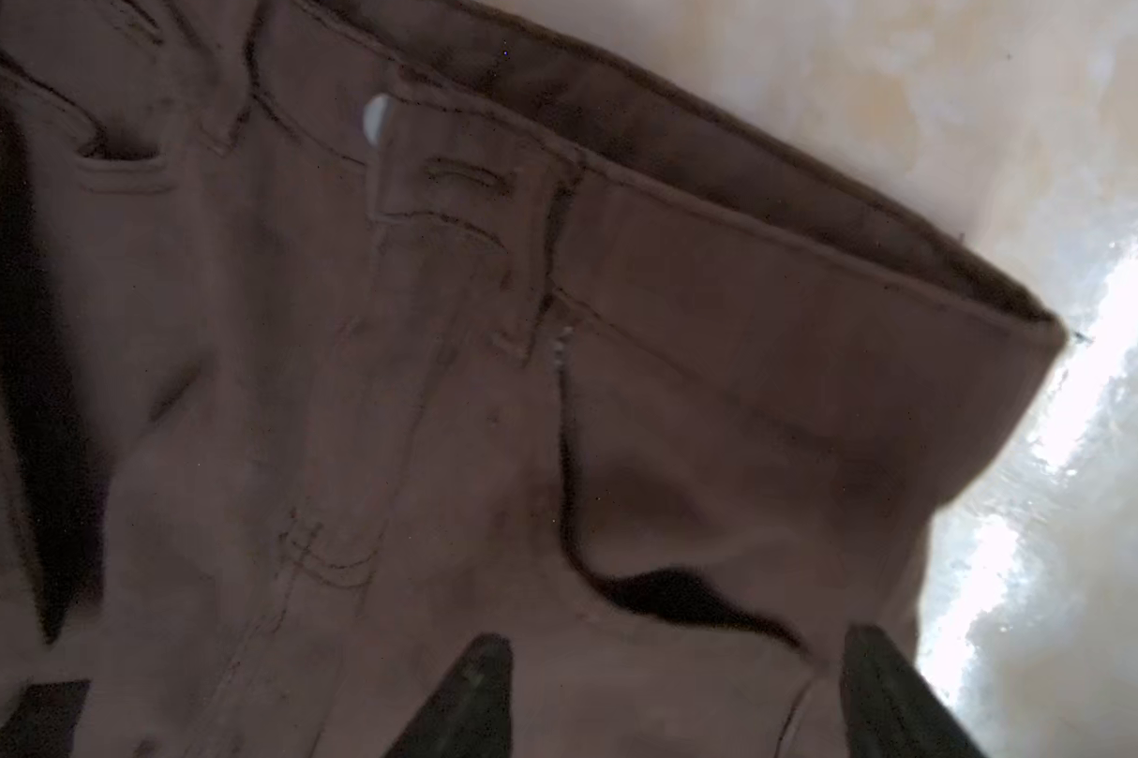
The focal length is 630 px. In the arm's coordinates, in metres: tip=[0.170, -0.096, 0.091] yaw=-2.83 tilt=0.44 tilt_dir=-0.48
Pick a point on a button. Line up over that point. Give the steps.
Button: pixel (380, 101)
Going straight down, the gripper lands at: (762, 486)
Error right in the picture ≈ -0.108 m
Error up in the picture ≈ 0.097 m
Picture right, in the arm's axes = (cos(yaw), sin(yaw)) = (cos(-2.83), sin(-2.83)) = (-0.952, -0.307)
Picture up, in the arm's axes = (-sin(yaw), cos(yaw)) = (0.307, -0.952)
Move = error right × picture right + error up × picture up = -0.108 × (-0.952, -0.307) + 0.097 × (0.307, -0.952) = (0.133, -0.059) m
Goal = tip + move = (0.170, -0.096) + (0.133, -0.059) = (0.303, -0.155) m
Distance to move = √(0.133² + (-0.059)²) = 0.145 m
Lined up to begin with (within 0.02 m)? 0.145 ≥ 0.02, so no
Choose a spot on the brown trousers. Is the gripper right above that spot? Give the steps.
Brown trousers: pixel (262, 394)
Going straight down, the gripper lands at: (762, 486)
Error right in the picture ≈ -0.156 m
Error up in the picture ≈ 0.015 m
Picture right, in the arm's axes = (cos(yaw), sin(yaw)) = (cos(-2.83), sin(-2.83)) = (-0.952, -0.307)
Picture up, in the arm's axes = (-sin(yaw), cos(yaw)) = (0.307, -0.952)
Move = error right × picture right + error up × picture up = -0.156 × (-0.952, -0.307) + 0.015 × (0.307, -0.952) = (0.153, 0.034) m
Goal = tip + move = (0.170, -0.096) + (0.153, 0.034) = (0.323, -0.062) m
Distance to move = √(0.153² + 0.034²) = 0.157 m
Lined up (within 0.02 m)? 0.157 ≥ 0.02, so no
